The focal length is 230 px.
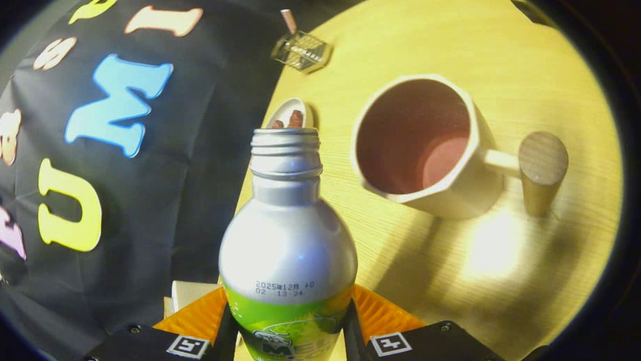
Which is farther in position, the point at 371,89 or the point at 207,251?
the point at 207,251

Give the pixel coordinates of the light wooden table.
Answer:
[466,269]

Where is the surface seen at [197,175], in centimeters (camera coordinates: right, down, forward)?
(-35.2, -2.2, 59.2)

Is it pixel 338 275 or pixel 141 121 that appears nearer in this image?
pixel 338 275

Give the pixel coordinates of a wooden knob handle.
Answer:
(542,168)

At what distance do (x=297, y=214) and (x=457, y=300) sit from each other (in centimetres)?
18.7

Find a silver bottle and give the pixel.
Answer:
(287, 248)

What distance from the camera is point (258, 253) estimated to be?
76mm

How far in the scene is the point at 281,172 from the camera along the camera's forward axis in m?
0.079

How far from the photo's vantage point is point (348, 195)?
32.4 cm

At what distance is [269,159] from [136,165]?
645mm

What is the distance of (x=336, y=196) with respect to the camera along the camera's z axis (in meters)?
0.343

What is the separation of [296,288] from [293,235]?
0.92 inches

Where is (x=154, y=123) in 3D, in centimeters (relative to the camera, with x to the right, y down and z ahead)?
(-46.3, -19.8, 50.7)

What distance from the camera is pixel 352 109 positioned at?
14.35 inches

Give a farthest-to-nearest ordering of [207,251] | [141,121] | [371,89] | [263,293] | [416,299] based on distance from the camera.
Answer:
[207,251] → [141,121] → [371,89] → [416,299] → [263,293]

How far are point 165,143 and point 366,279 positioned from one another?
2.055ft

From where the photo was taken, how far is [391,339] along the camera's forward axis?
0.065 m

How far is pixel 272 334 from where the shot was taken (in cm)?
8.0

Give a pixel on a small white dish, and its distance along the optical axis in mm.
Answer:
[292,114], 460 mm

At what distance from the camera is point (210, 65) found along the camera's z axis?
0.567 meters

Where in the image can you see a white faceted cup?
(423, 148)

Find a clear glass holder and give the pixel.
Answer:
[302, 49]
